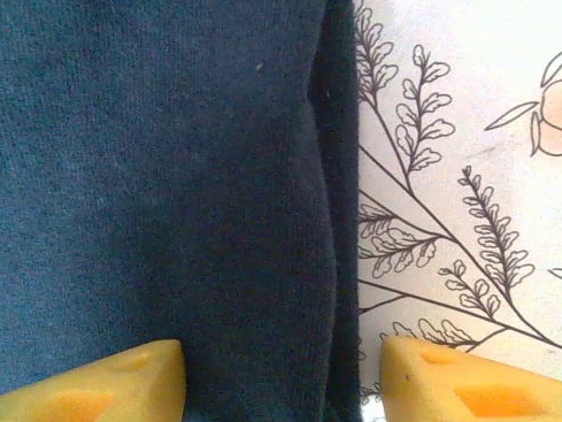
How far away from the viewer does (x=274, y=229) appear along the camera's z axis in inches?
3.51

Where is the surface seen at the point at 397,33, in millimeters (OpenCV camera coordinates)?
(21, -32, 78)

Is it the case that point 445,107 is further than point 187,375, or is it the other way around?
point 187,375

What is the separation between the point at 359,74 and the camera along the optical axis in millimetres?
81

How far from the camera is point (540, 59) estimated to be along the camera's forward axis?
0.076 m

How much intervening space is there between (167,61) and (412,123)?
0.155 ft

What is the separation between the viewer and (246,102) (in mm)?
84

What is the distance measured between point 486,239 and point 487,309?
1.4 cm

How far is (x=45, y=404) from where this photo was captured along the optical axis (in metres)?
0.069

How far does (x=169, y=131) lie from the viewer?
8.7 centimetres

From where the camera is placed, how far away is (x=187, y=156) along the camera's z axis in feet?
0.290

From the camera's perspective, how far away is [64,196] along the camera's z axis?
9.3cm

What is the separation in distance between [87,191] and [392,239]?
62mm

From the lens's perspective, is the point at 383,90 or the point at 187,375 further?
the point at 187,375

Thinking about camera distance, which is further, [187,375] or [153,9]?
[187,375]

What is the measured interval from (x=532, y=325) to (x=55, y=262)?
3.89 inches

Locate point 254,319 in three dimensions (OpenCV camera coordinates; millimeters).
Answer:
(-5, 22, 94)

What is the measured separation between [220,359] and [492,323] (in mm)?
56

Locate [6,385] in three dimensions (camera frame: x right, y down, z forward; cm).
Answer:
(-6.5, 4.1, 10.7)

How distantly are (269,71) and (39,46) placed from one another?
0.046 meters

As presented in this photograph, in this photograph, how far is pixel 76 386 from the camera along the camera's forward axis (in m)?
0.072
